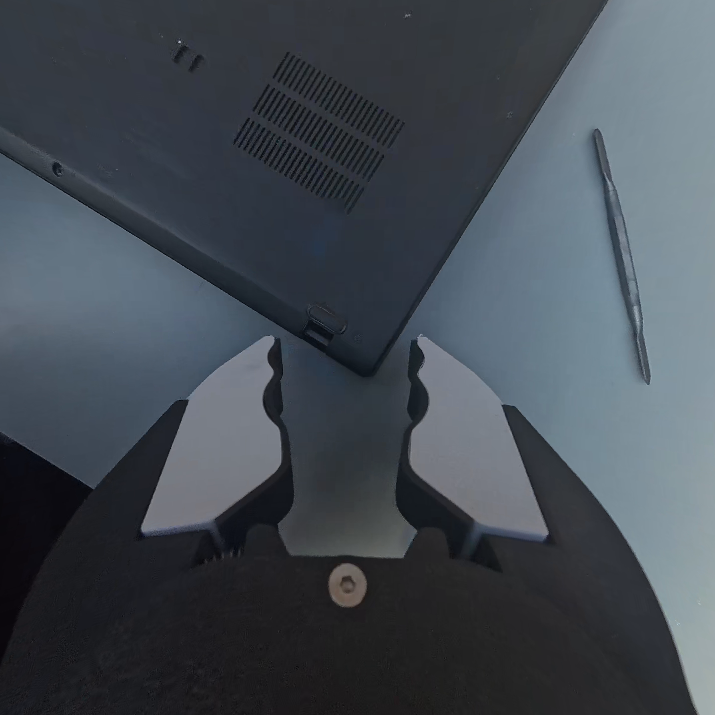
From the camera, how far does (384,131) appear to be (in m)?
0.14

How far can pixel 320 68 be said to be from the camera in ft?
0.45

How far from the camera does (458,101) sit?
138 mm

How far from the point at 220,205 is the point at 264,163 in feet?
0.09

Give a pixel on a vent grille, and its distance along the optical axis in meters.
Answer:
(320, 130), 0.137 meters

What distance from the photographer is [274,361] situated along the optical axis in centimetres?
11.9

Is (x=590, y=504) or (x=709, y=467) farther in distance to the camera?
(x=709, y=467)

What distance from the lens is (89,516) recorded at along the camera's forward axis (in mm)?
60

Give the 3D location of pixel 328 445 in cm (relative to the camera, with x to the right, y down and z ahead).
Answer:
(-1.5, 4.2, 15.4)

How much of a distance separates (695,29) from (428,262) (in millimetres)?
164

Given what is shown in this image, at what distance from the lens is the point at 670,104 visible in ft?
0.50

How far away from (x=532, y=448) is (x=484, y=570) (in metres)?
0.04

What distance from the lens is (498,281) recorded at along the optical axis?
0.15 m

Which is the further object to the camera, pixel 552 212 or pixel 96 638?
pixel 552 212

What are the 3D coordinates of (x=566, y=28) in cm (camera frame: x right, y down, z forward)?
(8.7, -13.8, 13.9)

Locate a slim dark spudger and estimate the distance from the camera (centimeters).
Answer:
(622, 254), 15.2 centimeters

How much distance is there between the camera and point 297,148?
13.7 cm

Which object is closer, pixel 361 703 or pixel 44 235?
pixel 361 703

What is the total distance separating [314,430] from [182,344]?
0.08 m
